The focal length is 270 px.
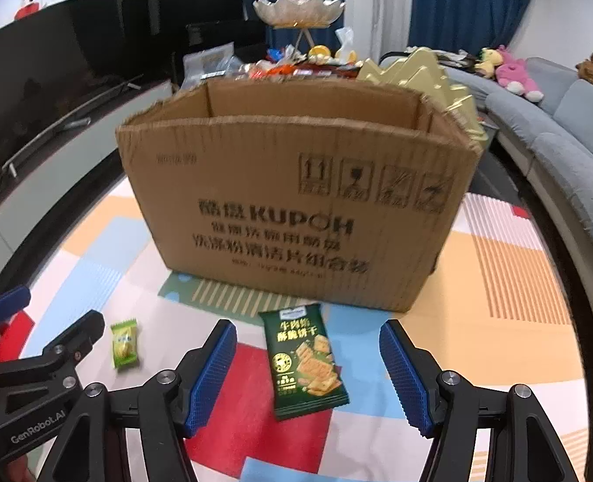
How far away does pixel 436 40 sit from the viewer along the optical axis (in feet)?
5.457

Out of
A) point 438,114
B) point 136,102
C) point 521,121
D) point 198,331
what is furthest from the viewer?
point 136,102

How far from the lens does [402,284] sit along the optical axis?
7.20 inches

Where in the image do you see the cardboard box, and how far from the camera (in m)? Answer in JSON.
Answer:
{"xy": [299, 211], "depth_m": 0.158}

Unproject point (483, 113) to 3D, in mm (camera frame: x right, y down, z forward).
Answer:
(1213, -855, 1316)

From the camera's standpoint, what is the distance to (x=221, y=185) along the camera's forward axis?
15.7 cm

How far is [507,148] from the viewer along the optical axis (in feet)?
3.507

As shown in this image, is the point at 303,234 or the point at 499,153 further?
the point at 499,153

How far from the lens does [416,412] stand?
6.9cm

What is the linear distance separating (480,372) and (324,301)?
6.03 inches

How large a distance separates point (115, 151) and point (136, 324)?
1.328 metres

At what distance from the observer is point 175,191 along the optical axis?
170mm

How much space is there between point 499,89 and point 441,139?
2.052 metres

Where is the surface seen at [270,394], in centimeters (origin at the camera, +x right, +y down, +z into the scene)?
(-2.0, 11.0, 17.1)

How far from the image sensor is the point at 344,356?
19.1 cm

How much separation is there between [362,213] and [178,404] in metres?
0.128

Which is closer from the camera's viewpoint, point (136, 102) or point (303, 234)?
point (303, 234)

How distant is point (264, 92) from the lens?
24.4 cm
